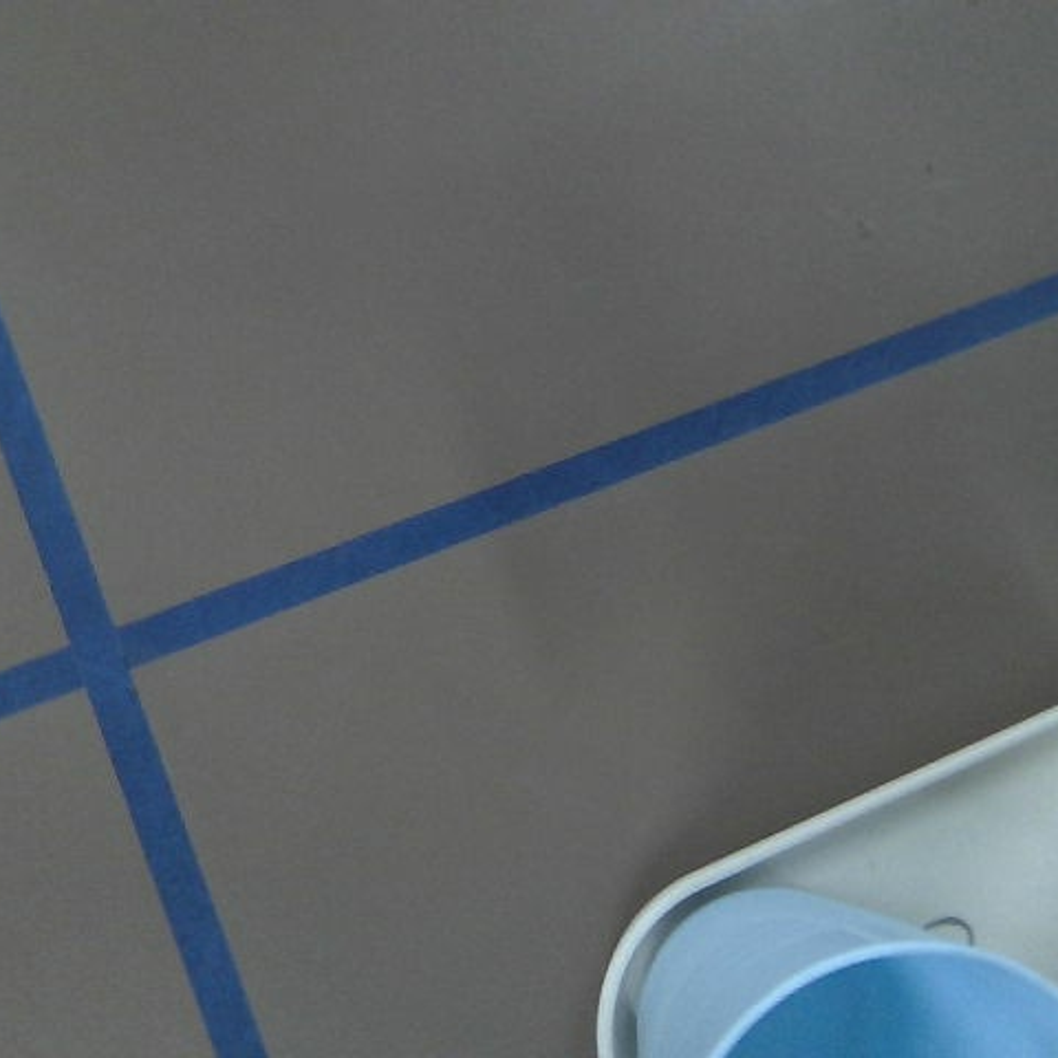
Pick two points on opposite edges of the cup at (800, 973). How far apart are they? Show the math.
True size ≈ 7.9 cm
Edges: (646, 973), (1032, 973)
Size in pixels = 1032 − 646 = 386 px
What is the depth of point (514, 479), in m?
0.240
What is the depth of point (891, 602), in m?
0.245
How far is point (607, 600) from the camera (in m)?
0.239
